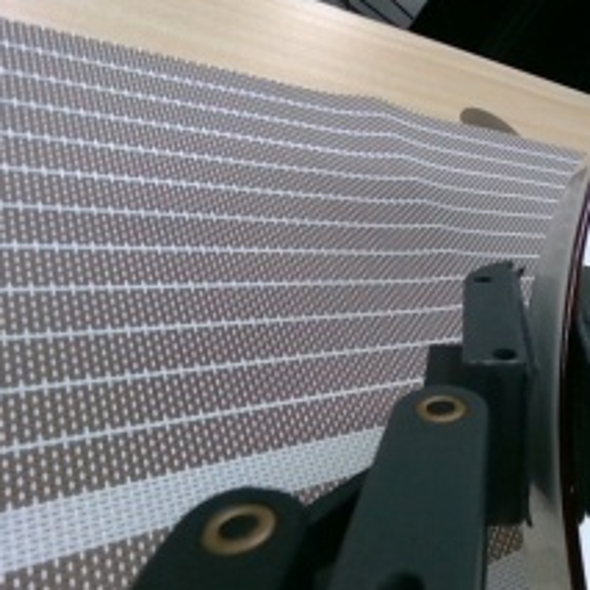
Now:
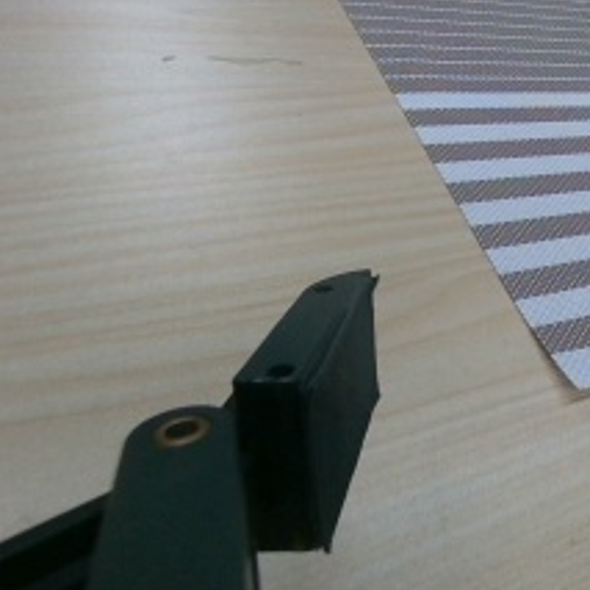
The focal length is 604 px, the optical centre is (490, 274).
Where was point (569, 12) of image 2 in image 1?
[219, 198]
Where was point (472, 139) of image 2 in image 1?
out of view
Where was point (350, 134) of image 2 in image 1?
out of view
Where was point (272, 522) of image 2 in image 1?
on the gripper
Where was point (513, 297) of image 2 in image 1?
out of view
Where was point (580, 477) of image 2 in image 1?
out of view
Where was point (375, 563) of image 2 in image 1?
out of view
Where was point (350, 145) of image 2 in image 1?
out of view
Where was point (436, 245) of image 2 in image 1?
out of view
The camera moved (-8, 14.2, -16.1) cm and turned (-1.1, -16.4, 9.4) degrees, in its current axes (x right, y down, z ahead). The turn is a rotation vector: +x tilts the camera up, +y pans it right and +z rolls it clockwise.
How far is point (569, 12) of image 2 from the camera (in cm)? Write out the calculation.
Same point in image 1: (219, 198)
Lens distortion: small
Without the rotation = (219, 198) rotated by (1.1, 16.4, -9.4) degrees = (398, 221)
Parallax in y = 221 - 12 = 209 px
Pixels from centre = 221 - 274 = -53 px
Depth = (focal length * move down - pixels from centre * move ahead) / parallax = (604 * 14.2 - (-53) * (-16.1)) / 209 = (8576.8 - 853.3) / 209 = 7723.5 / 209 = 37.0 cm
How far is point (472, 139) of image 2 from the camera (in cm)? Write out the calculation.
Same point in image 1: out of view, so can't triangulate
Depth by eye ~ 24.7 cm
